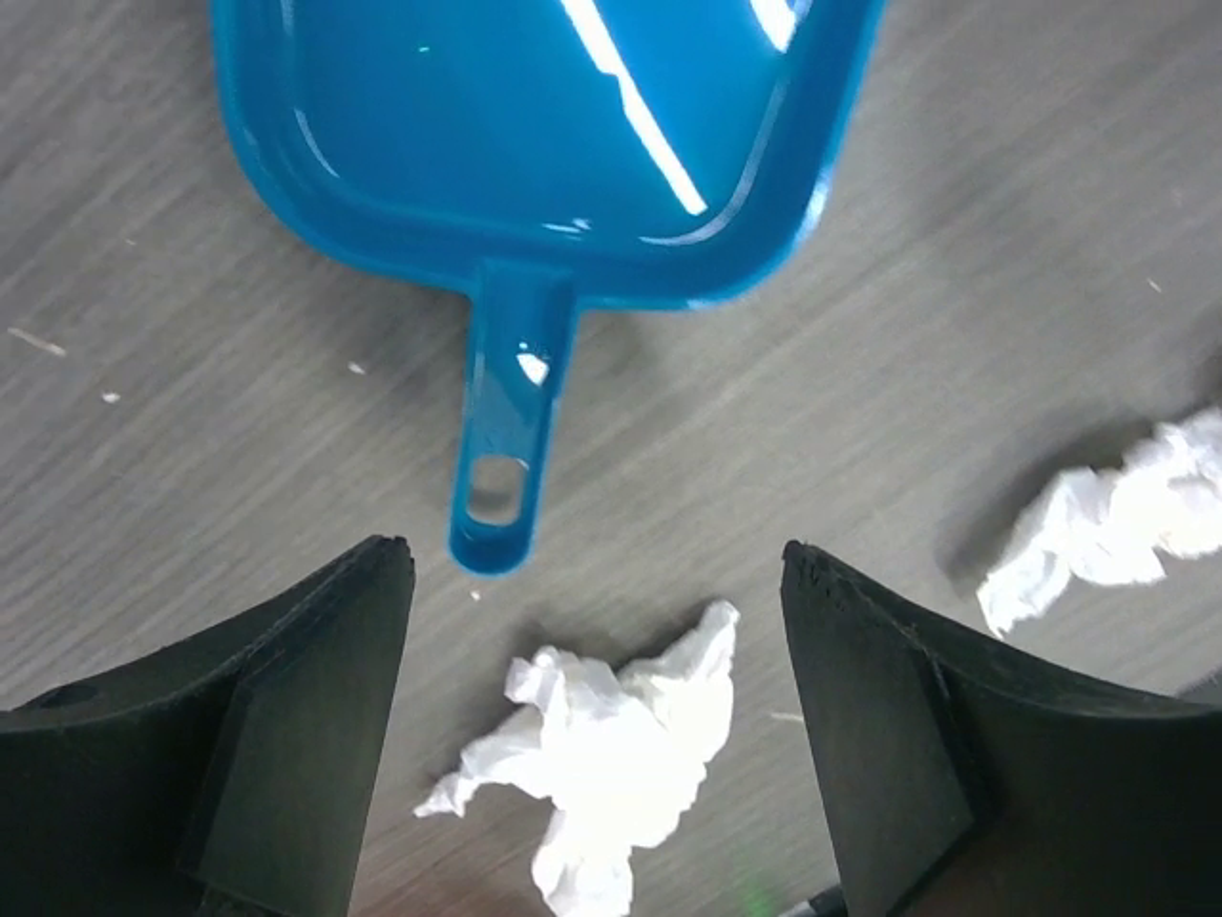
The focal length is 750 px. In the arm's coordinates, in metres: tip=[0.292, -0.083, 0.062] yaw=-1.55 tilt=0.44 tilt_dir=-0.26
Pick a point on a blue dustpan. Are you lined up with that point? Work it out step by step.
Blue dustpan: at (548, 161)
Going straight down, the gripper lands at: (571, 445)
Error right in the image ≈ -0.004 m
Error up in the image ≈ 0.069 m
Image right, in the arm's axes = (cos(yaw), sin(yaw)) = (cos(-1.55), sin(-1.55)) = (0.021, -1.000)
Image up, in the arm's axes = (-sin(yaw), cos(yaw)) = (1.000, 0.021)
Move = error right * image right + error up * image up = -0.004 * (0.021, -1.000) + 0.069 * (1.000, 0.021) = (0.069, 0.005) m
Goal = tip + move = (0.292, -0.083) + (0.069, 0.005) = (0.361, -0.078) m
Length of the move = sqrt(0.069^2 + 0.005^2) = 0.069 m
Lined up (within 0.02 m)? 0.069 >= 0.02, so no
